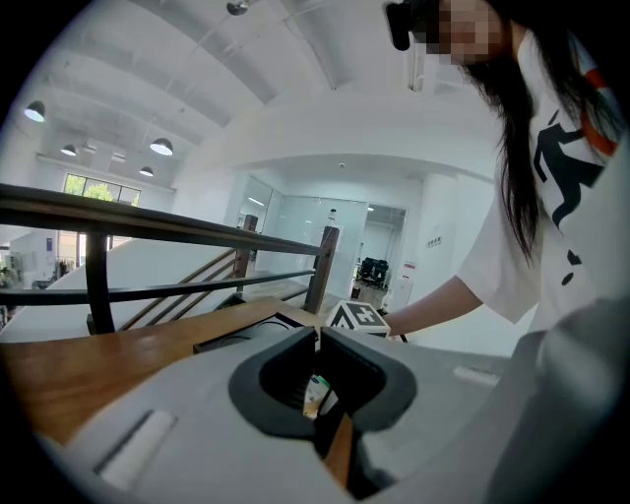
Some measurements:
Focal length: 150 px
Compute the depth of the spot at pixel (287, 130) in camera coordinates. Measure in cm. About 187.8 cm.
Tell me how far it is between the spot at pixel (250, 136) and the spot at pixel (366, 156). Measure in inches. About 88.4 in.
